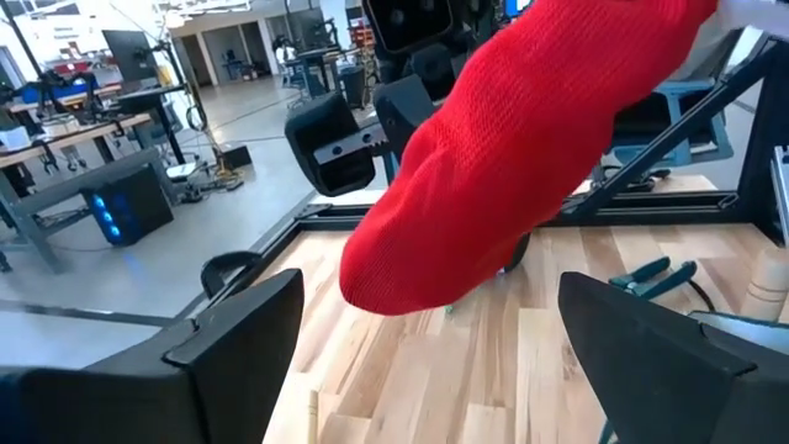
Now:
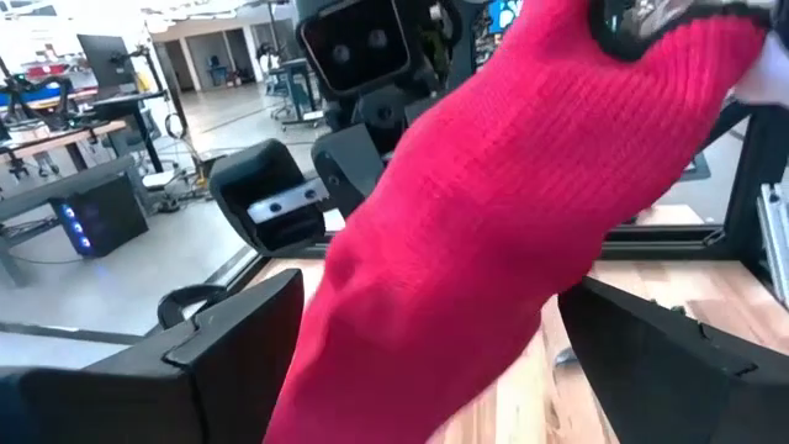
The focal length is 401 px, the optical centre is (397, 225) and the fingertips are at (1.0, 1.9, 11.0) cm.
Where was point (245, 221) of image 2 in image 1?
[312, 162]
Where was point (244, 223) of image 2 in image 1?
[311, 164]
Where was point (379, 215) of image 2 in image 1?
[447, 113]
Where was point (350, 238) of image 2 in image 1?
[427, 130]
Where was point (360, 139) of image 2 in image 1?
[415, 86]
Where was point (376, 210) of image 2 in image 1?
[446, 111]
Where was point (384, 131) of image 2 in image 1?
[431, 82]
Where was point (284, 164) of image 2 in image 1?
[343, 114]
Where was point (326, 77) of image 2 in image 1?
[383, 38]
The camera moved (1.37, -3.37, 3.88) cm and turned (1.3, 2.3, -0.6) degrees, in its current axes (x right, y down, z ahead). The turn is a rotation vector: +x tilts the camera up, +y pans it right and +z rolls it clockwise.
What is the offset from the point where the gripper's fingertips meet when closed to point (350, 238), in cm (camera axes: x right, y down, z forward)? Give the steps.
In image 1: (427, 130)
Lens distortion: small
With the camera's turn undone = (427, 130) rotated by (-1.3, -2.3, 0.6) degrees = (412, 140)
Shift in y = 140 - 238 = -98 px
Pixels from centre = 140 - 225 = -85 px
Depth = (focal length * move down - pixels from centre * move ahead) / shift = (401 * (-3.37) - (-85) * 3.88) / (-98) = (-1351.37 - (-329.8)) / (-98) = -1021.57 / (-98) = 10.4 cm
Right of the camera = (x - centre x) * depth / focal length = (350 - 397) * 10.4 / 401 = -1.2 cm
Down from the camera = (y - centre y) * depth / focal length = (238 - 225) * 10.4 / 401 = 0.3 cm
Offset = (right, down, depth) - fingertips = (-1.2, 0.3, 10.4) - (1.0, 1.9, 11.0) = (-2.2, -1.6, -0.6) cm
If I closed now, would that point be between the fingertips? maybe
